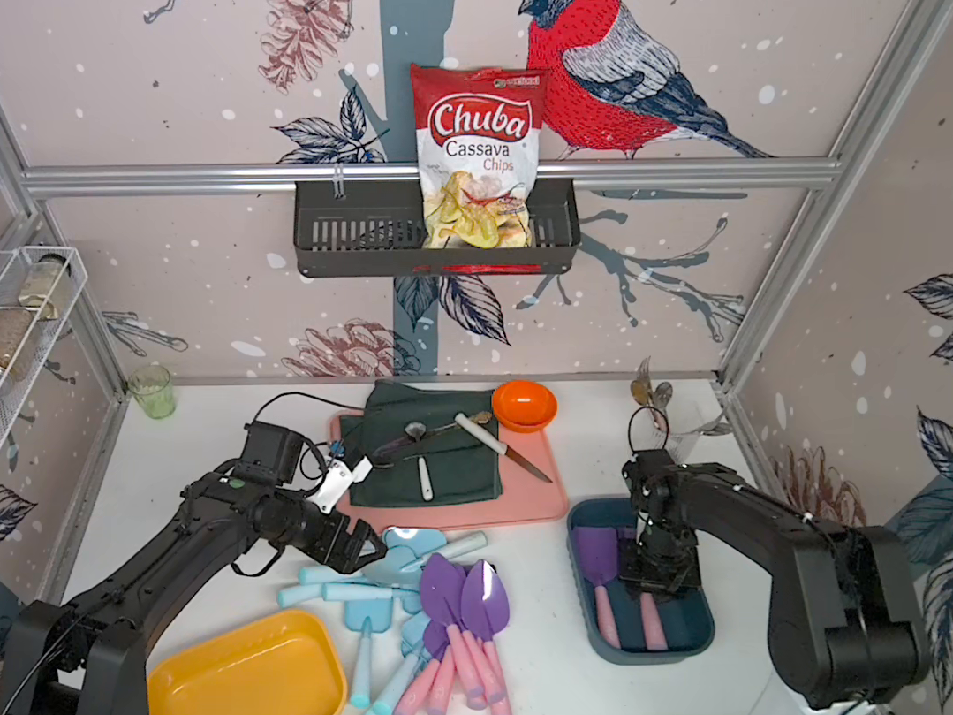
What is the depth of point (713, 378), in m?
1.257
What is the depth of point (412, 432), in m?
1.142
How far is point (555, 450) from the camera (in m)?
1.122
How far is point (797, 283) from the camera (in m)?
1.067
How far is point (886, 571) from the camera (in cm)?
50.5
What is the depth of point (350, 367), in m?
1.257
